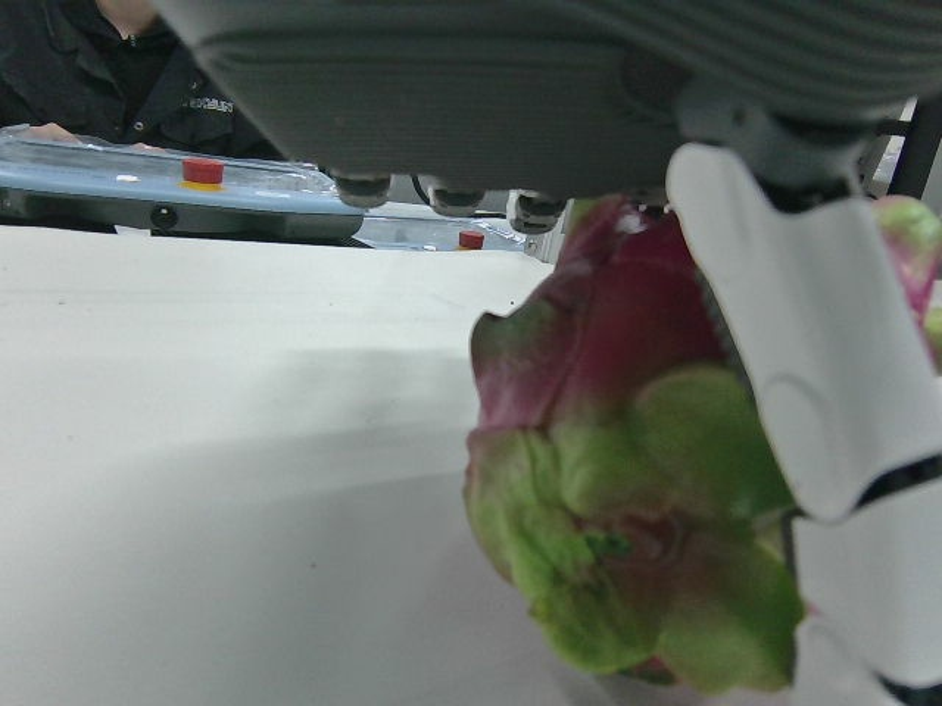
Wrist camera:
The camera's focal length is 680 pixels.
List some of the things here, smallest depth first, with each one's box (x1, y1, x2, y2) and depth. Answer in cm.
- red emergency stop button: [183, 157, 224, 185]; 49.0 cm
- red emergency stop button: [459, 229, 484, 250]; 75.8 cm

